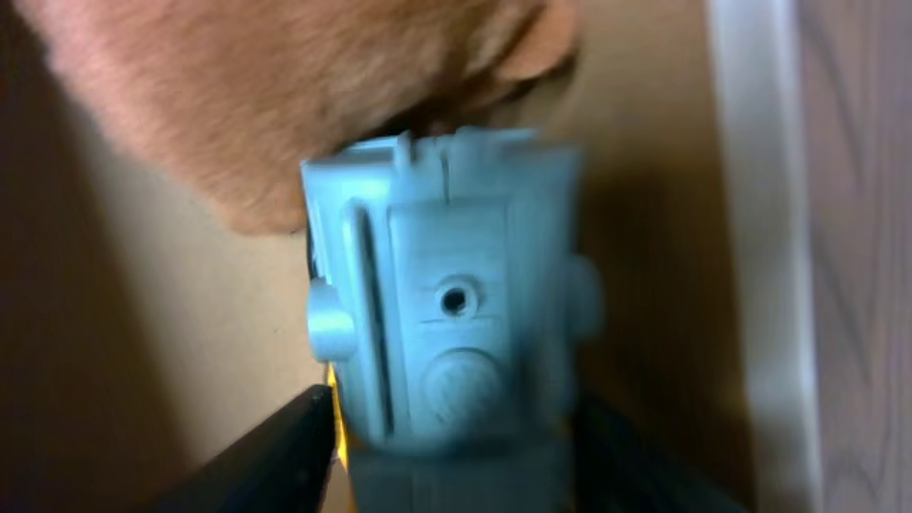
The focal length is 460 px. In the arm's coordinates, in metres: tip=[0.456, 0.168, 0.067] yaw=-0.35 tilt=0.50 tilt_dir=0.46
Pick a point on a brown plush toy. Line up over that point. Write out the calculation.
Brown plush toy: pixel (230, 86)
Going straight down, the gripper lands at: (450, 424)
Gap right in the picture ≈ -0.040 m
Gap up in the picture ≈ 0.067 m
Picture right, in the arm's axes = (cos(yaw), sin(yaw)) = (cos(-0.35), sin(-0.35)) = (0.939, -0.343)
Picture up, in the arm's axes = (-sin(yaw), cos(yaw)) = (0.343, 0.939)
Move = gap right * picture right + gap up * picture up = -0.040 * (0.939, -0.343) + 0.067 * (0.343, 0.939) = (-0.015, 0.077) m
Goal = tip + move = (0.456, 0.168) + (-0.015, 0.077) = (0.441, 0.245) m
Distance to move = sqrt((-0.015)^2 + 0.077^2) = 0.078 m
Lined up before moving (within 0.02 m)? 0.078 >= 0.02, so no
